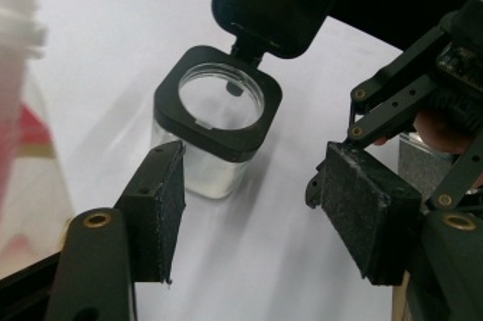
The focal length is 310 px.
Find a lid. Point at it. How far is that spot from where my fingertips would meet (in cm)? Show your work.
Where the fingertips would meet: pixel (251, 179), depth ≈ 11.2 cm
Lid: pixel (273, 16), depth ≈ 19.9 cm
Ahead = object depth − fingertip depth = 19.9 − 11.2 = 8.7 cm
Right of the fingertips ≈ 2.2 cm
Down from the fingertips ≈ -9.9 cm
Distance = √(ahead² + right² + down²) = √(8.7² + 2.2² + (-9.9)²) = 13.4 cm
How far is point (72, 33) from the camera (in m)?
0.300
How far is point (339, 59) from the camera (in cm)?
37.7
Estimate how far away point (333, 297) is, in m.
0.238
